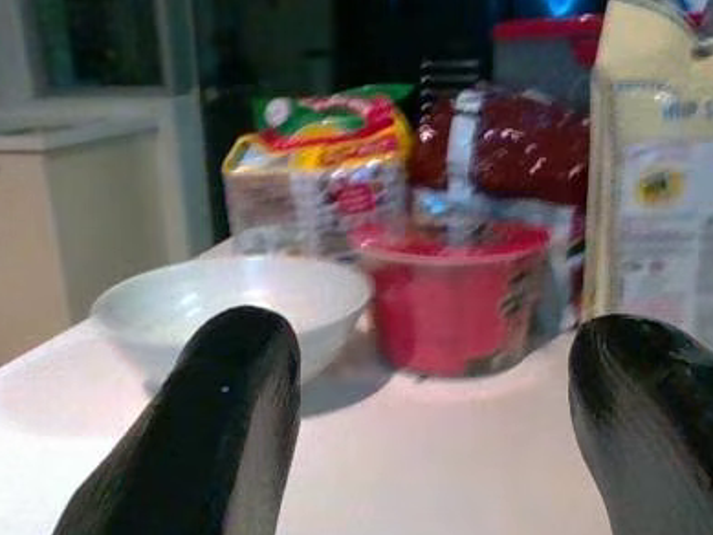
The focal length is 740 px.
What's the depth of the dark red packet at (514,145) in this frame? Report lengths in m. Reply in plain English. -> The camera sees the dark red packet at (514,145) at a depth of 0.511 m.
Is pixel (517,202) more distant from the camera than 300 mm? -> yes
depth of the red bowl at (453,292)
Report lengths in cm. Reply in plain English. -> The red bowl at (453,292) lies at roughly 43.5 cm from the camera.
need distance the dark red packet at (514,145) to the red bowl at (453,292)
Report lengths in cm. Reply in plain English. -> The distance from the dark red packet at (514,145) to the red bowl at (453,292) is 13.5 cm.
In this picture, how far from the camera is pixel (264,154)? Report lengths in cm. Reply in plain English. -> Along the camera's viewing axis, pixel (264,154) is 59.5 cm out.
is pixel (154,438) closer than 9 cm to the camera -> yes
